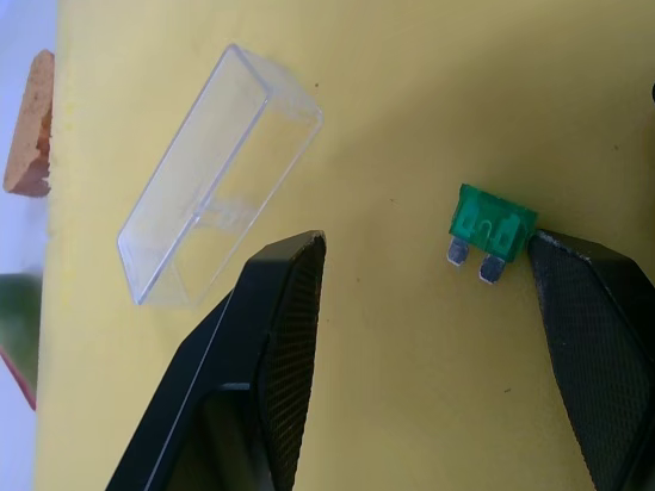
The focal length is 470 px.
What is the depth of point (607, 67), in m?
0.095
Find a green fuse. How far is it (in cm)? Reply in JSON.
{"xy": [492, 224], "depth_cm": 9.9}
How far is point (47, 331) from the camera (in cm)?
27.1
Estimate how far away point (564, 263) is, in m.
0.077
